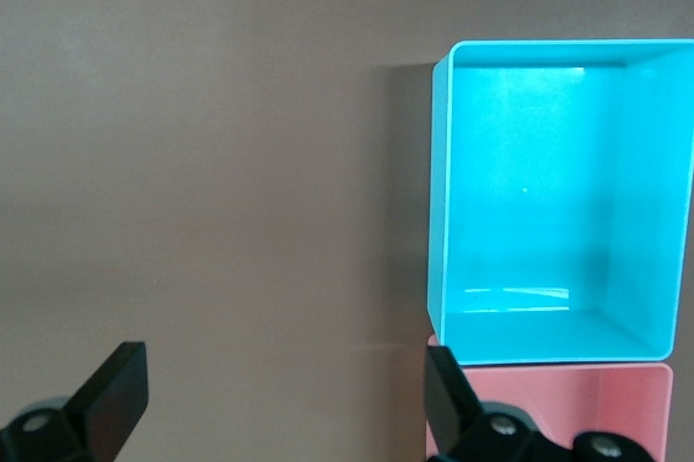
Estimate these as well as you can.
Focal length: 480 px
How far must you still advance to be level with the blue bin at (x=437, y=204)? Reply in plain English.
Roughly 34.2 cm.

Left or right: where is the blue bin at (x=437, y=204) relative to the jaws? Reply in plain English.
The blue bin at (x=437, y=204)? right.

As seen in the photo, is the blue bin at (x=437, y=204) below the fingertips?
No.

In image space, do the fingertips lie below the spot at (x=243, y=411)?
No.

